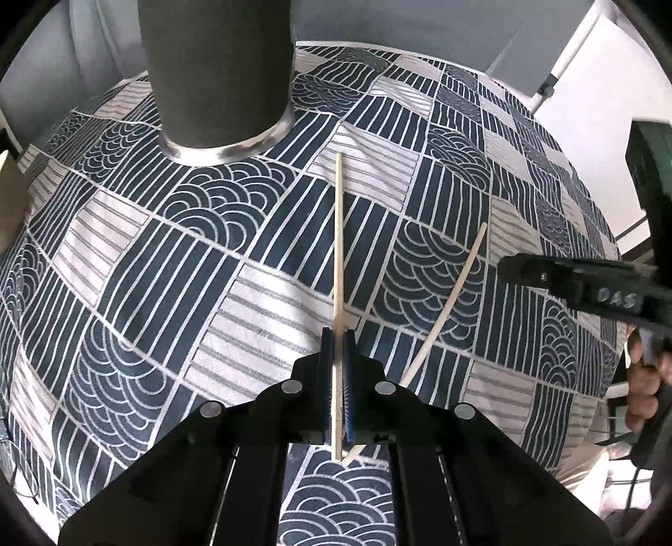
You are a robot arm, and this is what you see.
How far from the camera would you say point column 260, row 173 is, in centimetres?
16.0
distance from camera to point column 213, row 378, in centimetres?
11.1
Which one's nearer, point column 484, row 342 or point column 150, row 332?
point column 150, row 332
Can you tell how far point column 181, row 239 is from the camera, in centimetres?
13.3
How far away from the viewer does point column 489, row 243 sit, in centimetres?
17.8
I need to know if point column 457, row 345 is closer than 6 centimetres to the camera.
no
